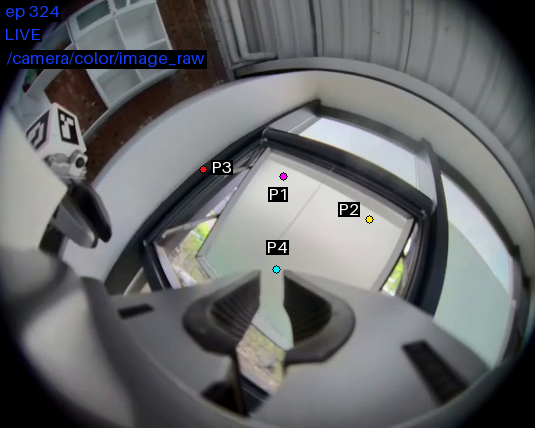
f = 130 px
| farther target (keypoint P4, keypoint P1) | Keypoint P1. |
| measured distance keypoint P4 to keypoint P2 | 45.8 cm. |
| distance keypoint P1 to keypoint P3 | 38.9 cm. |
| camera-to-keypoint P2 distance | 44.5 cm. |
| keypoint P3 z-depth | 51.0 cm. |
